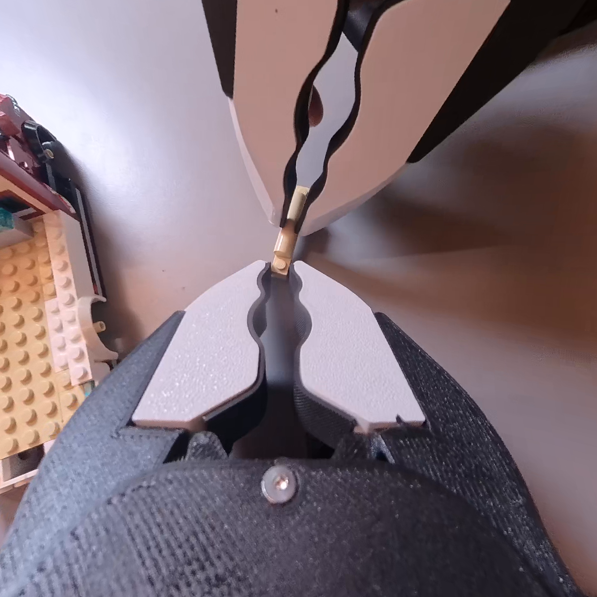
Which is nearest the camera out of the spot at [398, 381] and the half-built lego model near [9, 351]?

The spot at [398, 381] sits closer.

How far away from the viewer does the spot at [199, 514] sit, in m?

I'd estimate 0.047 meters.

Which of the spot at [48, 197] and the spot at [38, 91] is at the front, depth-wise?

Looks like the spot at [48, 197].

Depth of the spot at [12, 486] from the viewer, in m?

0.107 meters, roughly.

